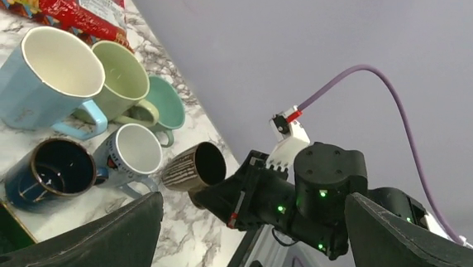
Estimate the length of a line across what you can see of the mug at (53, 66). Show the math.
Real span ~ 11.4 cm
Opposite edges: (53, 27), (53, 128)
Span in the image = 128 - 27 = 101 px
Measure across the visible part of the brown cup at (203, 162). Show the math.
Real span ~ 8.6 cm
Opposite edges: (178, 191), (217, 147)
Span in the image = sqrt((217 - 178)**2 + (191 - 147)**2) = 59 px
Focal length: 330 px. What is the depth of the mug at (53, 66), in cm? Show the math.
Depth = focal length * real span / span in the image = 330 * 11.4 / 101 = 37.2 cm
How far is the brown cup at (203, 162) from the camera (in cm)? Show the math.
Depth = focal length * real span / span in the image = 330 * 8.6 / 59 = 48.1 cm
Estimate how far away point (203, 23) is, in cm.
67.6
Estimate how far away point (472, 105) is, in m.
0.59
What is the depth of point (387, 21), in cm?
57.2
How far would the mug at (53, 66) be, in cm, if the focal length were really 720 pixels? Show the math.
Depth = focal length * real span / span in the image = 720 * 11.4 / 101 = 81.3 cm
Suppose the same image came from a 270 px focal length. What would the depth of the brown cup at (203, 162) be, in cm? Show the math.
Depth = focal length * real span / span in the image = 270 * 8.6 / 59 = 39.4 cm
